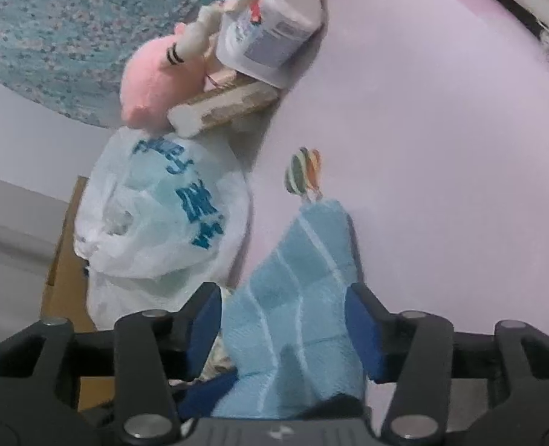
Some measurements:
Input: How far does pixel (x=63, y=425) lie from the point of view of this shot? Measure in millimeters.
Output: 56 mm
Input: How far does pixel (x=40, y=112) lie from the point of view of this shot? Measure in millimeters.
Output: 2048 mm
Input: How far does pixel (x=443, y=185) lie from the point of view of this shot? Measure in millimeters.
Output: 177 mm
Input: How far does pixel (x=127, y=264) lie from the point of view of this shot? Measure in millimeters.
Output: 328 mm
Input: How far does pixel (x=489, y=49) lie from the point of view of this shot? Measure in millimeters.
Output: 165 mm
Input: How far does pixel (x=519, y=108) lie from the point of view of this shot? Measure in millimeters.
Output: 148 mm
